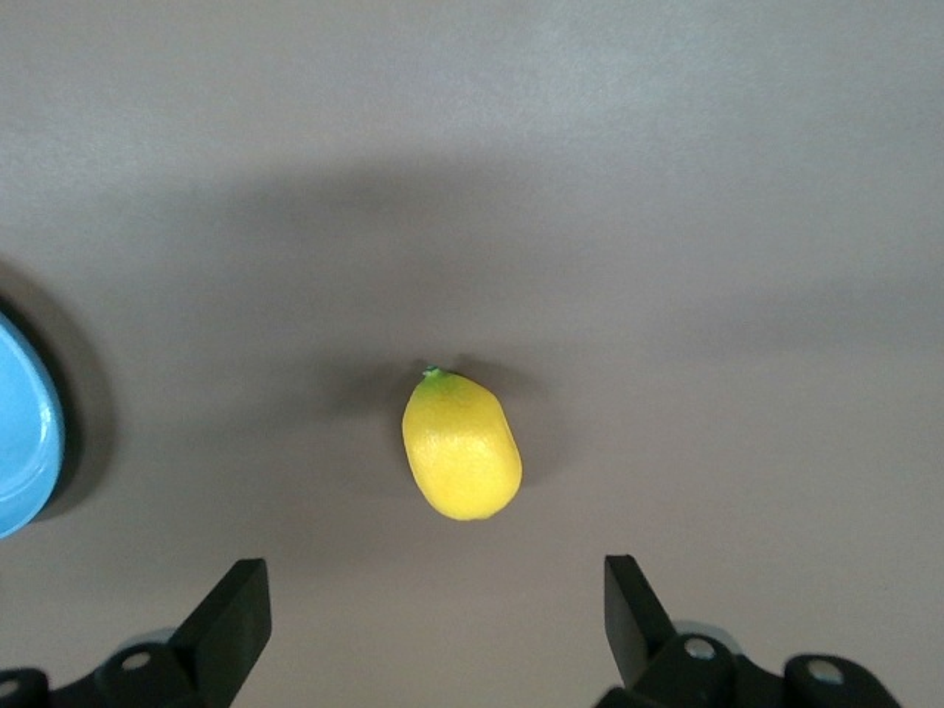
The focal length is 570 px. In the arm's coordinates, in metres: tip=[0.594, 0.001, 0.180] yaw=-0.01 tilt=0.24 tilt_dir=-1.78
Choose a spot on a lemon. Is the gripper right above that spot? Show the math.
Lemon: at (463, 456)
Going straight down, the gripper lands at: (468, 351)
Error right in the image ≈ -0.001 m
Error up in the image ≈ -0.039 m
Image right, in the arm's axes = (cos(yaw), sin(yaw)) = (cos(-0.01), sin(-0.01)) = (1.000, -0.010)
Image up, in the arm's axes = (-sin(yaw), cos(yaw)) = (0.010, 1.000)
Move = error right × image right + error up × image up = -0.001 × (1.000, -0.010) + (-0.039) × (0.010, 1.000) = (-0.001, -0.039) m
Goal = tip + move = (0.594, 0.001) + (-0.001, -0.039) = (0.593, -0.038) m
Distance to move = √((-0.001)² + (-0.039)²) = 0.039 m
Lined up (within 0.02 m)? 0.039 ≥ 0.02, so no
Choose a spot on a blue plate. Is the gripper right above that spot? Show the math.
Blue plate: at (31, 412)
Going straight down, the gripper lands at: (468, 351)
Error right in the image ≈ -0.269 m
Error up in the image ≈ -0.038 m
Image right, in the arm's axes = (cos(yaw), sin(yaw)) = (cos(-0.01), sin(-0.01)) = (1.000, -0.010)
Image up, in the arm's axes = (-sin(yaw), cos(yaw)) = (0.010, 1.000)
Move = error right × image right + error up × image up = -0.269 × (1.000, -0.010) + (-0.038) × (0.010, 1.000) = (-0.269, -0.035) m
Goal = tip + move = (0.594, 0.001) + (-0.269, -0.035) = (0.325, -0.034) m
Distance to move = √((-0.269)² + (-0.035)²) = 0.271 m
Lined up (within 0.02 m)? 0.271 ≥ 0.02, so no
